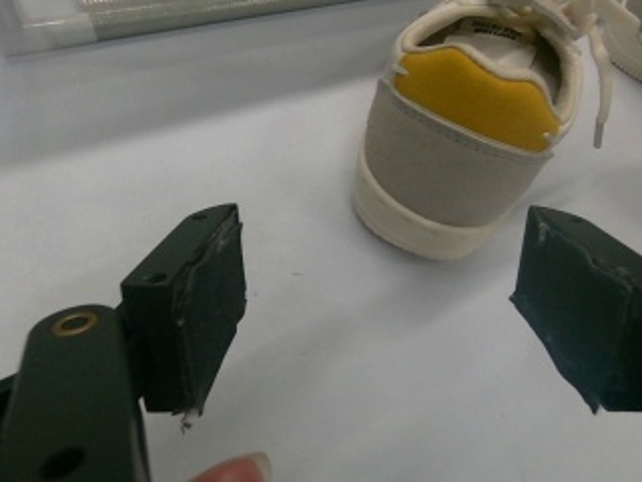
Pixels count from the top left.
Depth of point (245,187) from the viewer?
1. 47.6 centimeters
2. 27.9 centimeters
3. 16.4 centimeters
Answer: 3
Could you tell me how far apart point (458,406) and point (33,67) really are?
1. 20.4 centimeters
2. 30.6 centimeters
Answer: 1
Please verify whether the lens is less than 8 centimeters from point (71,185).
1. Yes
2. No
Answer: 2
